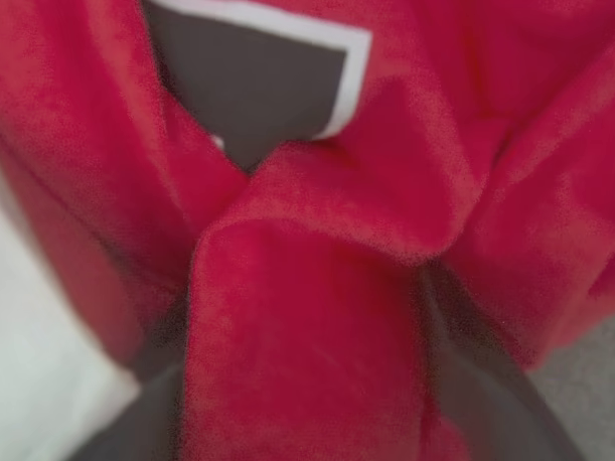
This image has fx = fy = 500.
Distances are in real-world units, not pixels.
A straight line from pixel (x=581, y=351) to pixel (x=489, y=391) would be 2.5 cm long.
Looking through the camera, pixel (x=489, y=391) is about 7.1 cm away.
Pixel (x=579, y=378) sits 8.4 cm from the camera.
